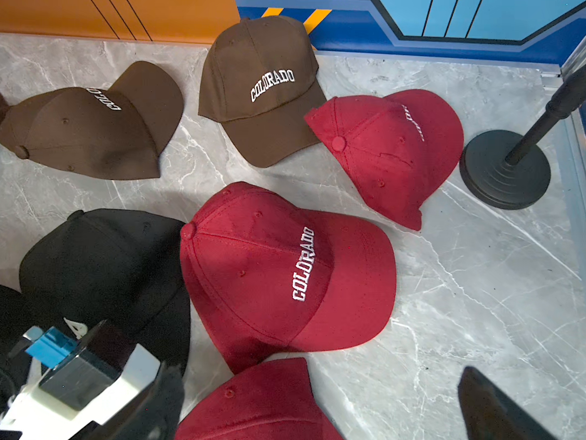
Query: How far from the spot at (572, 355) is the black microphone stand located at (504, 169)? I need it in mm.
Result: 216mm
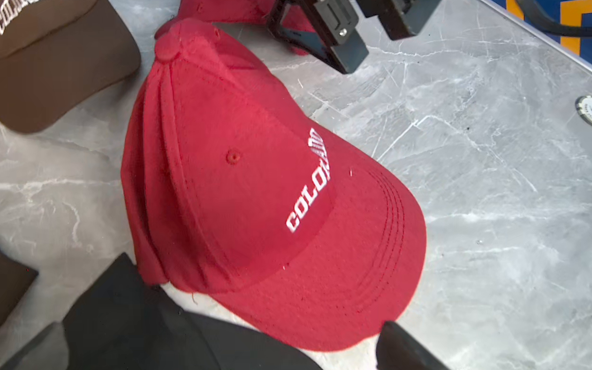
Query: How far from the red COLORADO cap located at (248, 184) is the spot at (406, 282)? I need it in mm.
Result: 143mm
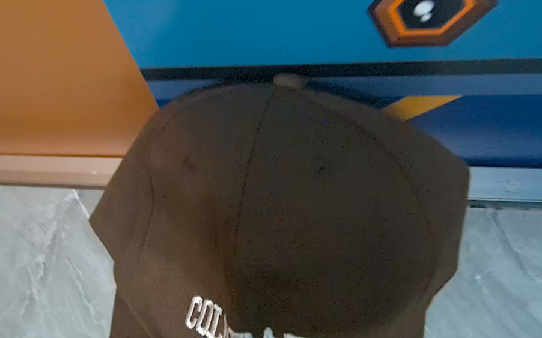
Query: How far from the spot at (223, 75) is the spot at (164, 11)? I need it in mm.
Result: 45mm
